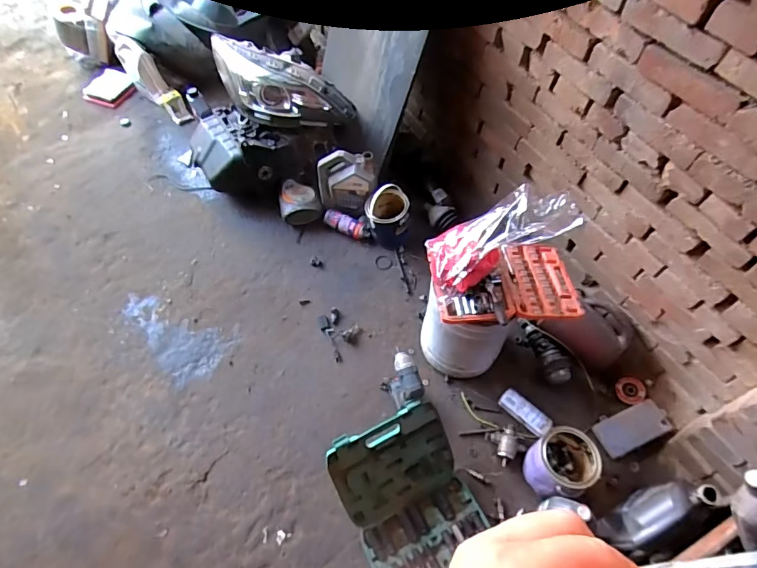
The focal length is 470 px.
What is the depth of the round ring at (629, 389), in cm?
143.5
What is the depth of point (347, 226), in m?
1.705
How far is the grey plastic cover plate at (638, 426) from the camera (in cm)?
136.0
